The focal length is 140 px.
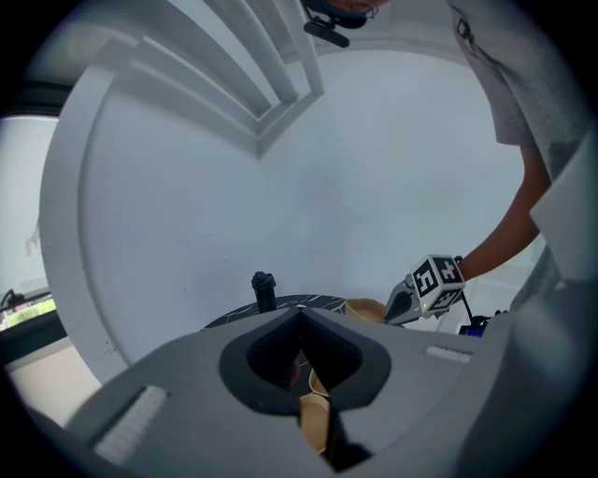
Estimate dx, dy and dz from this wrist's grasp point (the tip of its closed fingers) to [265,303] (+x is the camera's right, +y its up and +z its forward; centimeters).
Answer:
(-13.9, -20.4, 40.1)

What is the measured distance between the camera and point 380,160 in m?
0.674

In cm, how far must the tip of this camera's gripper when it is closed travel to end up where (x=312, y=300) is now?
62.0

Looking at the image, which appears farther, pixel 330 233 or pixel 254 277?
pixel 330 233

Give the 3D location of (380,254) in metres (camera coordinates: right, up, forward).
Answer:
(0.479, -0.098, 0.763)

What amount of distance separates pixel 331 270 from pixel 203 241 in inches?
29.06

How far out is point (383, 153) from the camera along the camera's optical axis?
2.162 ft

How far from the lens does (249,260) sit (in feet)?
2.682

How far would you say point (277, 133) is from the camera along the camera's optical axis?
872mm

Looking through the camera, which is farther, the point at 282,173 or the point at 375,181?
the point at 282,173

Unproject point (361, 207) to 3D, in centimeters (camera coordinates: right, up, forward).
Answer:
(35.5, 17.5, 76.5)

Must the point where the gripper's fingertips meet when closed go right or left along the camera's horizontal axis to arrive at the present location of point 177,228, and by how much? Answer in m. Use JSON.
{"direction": "left", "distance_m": 0.452}

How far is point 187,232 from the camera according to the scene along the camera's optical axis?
1.500ft

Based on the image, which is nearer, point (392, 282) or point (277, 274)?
point (392, 282)

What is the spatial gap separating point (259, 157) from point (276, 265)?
0.818 metres

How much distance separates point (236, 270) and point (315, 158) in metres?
0.808

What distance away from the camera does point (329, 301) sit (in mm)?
645

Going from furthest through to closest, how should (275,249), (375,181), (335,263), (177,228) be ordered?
(275,249)
(335,263)
(375,181)
(177,228)

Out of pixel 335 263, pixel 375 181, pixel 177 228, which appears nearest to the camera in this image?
pixel 177 228

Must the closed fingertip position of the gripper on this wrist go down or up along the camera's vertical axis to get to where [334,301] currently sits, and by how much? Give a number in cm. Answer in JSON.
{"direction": "down", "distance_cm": 25.5}

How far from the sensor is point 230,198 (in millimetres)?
681

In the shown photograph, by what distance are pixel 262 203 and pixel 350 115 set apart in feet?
2.730

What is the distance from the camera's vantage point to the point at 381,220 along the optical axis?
2.403 ft

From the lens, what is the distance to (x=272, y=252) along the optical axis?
1.017m

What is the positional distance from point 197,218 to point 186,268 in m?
0.202

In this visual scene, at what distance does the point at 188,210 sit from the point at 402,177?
41.06 inches

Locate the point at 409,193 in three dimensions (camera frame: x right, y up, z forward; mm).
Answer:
(608, 245, 644)
